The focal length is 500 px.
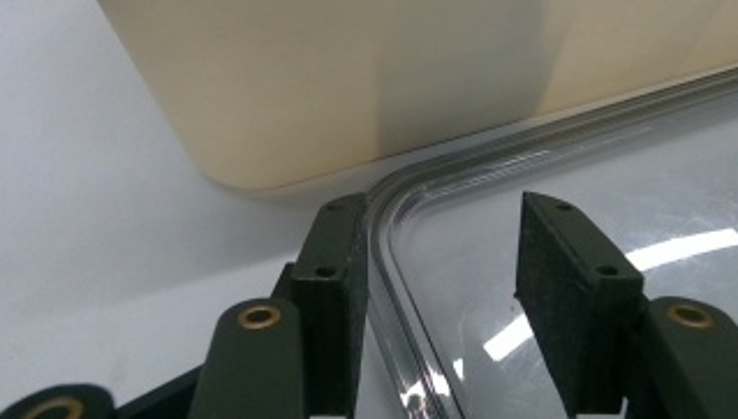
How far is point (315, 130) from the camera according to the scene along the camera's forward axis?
14.1cm

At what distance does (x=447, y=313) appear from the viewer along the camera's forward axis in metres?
0.14

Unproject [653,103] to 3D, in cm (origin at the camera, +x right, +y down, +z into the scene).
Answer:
(10.2, -3.8, 17.3)

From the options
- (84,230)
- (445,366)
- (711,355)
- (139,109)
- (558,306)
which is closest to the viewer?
(711,355)

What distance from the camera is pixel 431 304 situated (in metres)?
0.14

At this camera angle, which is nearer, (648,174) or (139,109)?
(648,174)

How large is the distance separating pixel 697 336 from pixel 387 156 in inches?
4.34

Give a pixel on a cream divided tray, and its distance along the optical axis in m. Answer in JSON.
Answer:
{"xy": [366, 42], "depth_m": 0.121}

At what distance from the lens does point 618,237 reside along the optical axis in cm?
14.6

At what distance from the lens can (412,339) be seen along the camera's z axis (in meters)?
0.13

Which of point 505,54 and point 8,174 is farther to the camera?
point 8,174

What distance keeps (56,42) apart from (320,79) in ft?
0.49

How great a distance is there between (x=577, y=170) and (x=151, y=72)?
12.8 cm

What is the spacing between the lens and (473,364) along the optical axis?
127 millimetres

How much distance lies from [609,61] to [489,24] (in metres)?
0.06

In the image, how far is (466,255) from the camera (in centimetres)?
14.5

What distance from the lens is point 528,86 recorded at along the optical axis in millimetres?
154

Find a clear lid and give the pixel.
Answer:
(618, 160)

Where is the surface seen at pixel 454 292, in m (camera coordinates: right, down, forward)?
(0.024, 0.023, 0.138)
